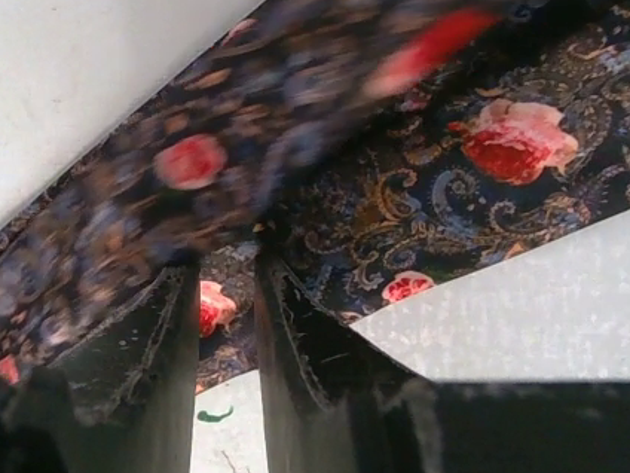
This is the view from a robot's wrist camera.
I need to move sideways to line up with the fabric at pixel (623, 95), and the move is 7.0 cm right.
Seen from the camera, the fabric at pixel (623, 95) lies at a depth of 11.2 cm.
